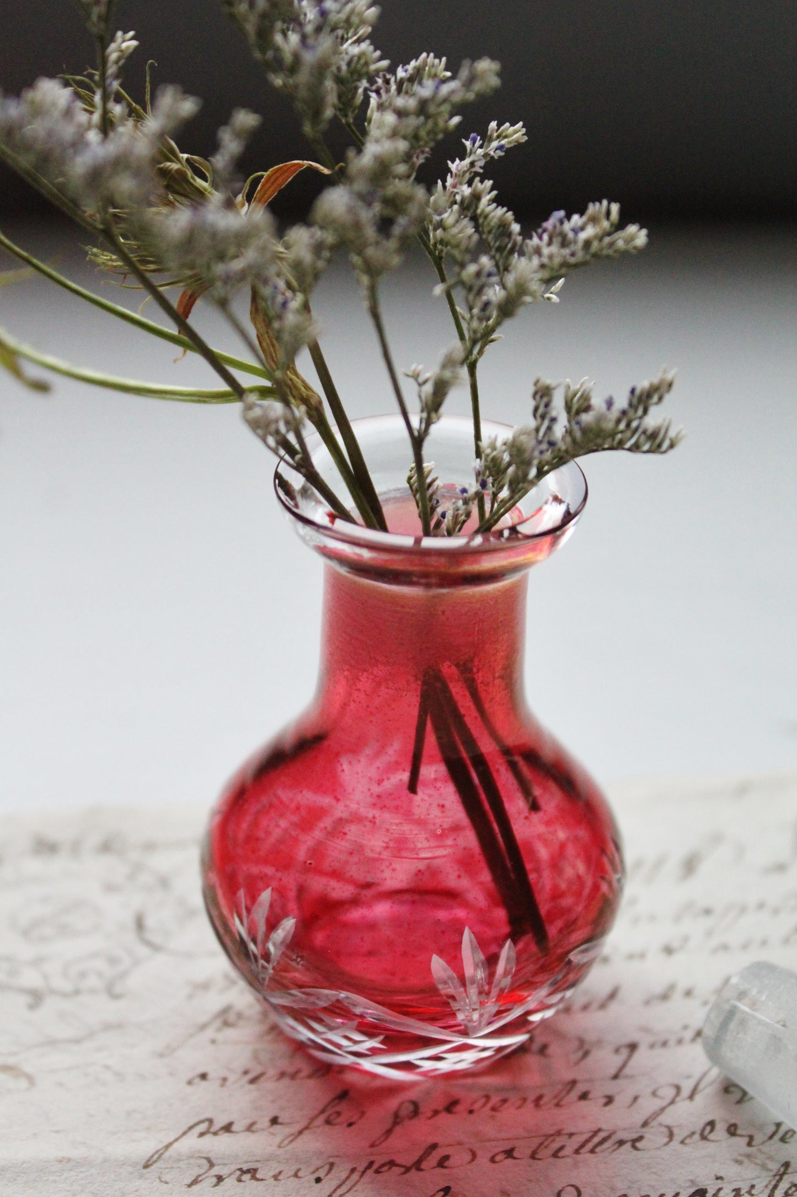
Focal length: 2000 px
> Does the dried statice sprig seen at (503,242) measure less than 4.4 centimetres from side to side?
yes
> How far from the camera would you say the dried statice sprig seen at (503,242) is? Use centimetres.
28.9 centimetres
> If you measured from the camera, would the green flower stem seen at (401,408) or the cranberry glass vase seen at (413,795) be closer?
the green flower stem
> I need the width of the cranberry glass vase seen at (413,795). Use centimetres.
6.1 centimetres
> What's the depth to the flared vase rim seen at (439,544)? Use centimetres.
29.9 centimetres
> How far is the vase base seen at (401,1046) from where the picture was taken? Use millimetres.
336 millimetres
